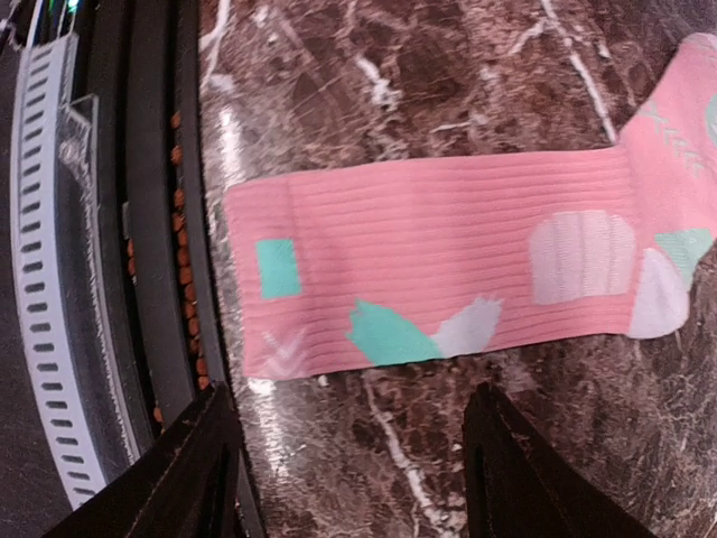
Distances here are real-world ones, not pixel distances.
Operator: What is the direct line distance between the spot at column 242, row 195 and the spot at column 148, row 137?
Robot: ~6.6 cm
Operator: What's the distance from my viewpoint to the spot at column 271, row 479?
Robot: ~16.4 cm
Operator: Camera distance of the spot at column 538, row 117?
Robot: ~16.0 cm
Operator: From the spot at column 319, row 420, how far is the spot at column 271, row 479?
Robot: ~4.1 cm
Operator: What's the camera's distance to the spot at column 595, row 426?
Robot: ~16.2 cm
